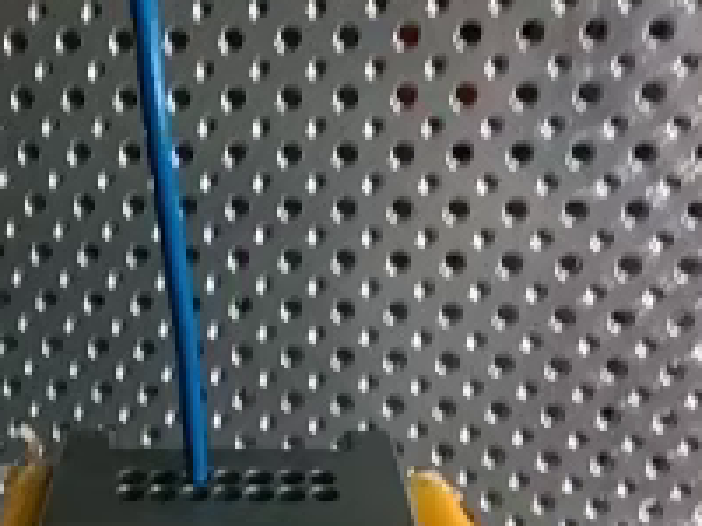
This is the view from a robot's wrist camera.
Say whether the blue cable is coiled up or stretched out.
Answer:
The blue cable is stretched out.
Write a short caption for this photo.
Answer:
Blue cable at a dark block by perforated metal
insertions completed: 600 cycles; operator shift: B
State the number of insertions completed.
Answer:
600 cycles
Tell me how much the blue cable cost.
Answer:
I can't tell the blue cable's price from a photo.
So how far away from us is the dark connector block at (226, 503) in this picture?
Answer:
11.5 centimeters.
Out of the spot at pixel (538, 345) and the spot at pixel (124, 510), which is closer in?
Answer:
The spot at pixel (124, 510).
